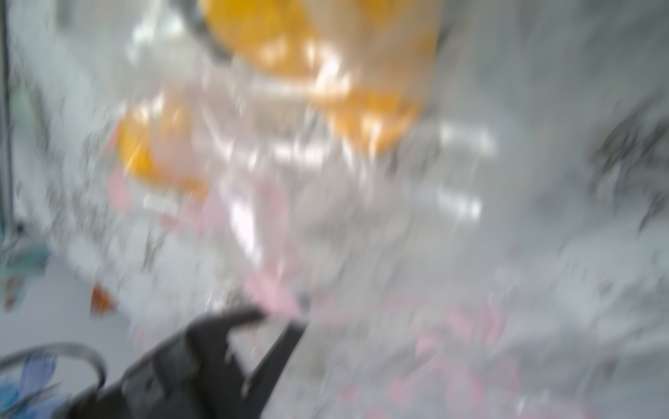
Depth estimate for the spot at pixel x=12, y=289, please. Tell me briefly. It's about 44.2 cm away.
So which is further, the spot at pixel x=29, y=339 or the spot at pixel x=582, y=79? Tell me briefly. Farther: the spot at pixel x=29, y=339
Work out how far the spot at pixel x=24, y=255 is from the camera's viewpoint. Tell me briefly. Roughly 47.1 cm from the viewpoint.
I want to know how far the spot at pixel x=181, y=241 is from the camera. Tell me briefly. 31.1 cm or so.
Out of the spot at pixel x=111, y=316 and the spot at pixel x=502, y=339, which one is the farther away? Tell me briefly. the spot at pixel x=111, y=316
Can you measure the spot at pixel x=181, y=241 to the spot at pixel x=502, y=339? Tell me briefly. Somewhere around 32.2 cm.
